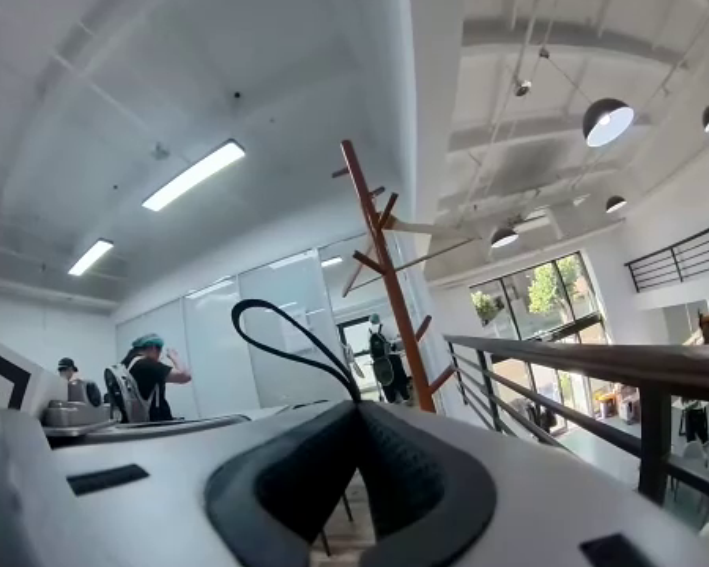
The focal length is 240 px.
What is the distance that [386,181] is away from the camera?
106.73 inches

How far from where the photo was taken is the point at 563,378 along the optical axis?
12.502 feet

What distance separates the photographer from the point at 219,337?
288.5 centimetres

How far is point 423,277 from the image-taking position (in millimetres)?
2399

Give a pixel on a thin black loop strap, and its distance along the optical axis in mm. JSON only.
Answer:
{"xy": [278, 333], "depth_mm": 2664}

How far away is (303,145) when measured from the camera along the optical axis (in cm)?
275.1

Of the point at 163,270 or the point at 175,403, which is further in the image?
the point at 163,270

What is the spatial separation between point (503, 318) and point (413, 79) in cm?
525.8

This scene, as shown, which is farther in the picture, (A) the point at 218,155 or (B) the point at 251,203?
(B) the point at 251,203

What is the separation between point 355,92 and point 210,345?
3.586 metres

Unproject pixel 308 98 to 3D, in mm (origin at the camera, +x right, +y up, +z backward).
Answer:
(-506, 1988, -2157)

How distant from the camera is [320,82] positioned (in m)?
2.013

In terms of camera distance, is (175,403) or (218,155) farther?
(175,403)

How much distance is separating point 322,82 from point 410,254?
2.049 metres

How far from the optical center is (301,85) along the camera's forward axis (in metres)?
2.005

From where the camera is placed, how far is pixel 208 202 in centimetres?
294.6

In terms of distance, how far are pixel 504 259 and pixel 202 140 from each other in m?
5.511

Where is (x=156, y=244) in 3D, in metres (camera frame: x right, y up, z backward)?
(-3.271, 0.642, -3.266)
